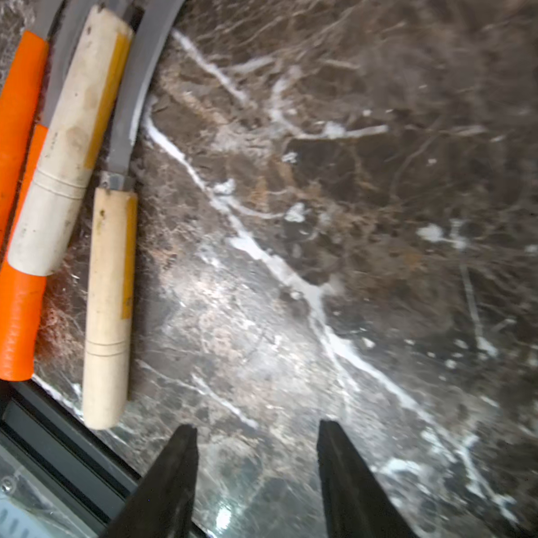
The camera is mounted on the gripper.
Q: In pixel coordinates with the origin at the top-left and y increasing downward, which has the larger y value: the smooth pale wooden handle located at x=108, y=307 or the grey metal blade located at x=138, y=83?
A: the smooth pale wooden handle
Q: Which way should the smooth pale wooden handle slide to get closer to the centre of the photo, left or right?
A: right
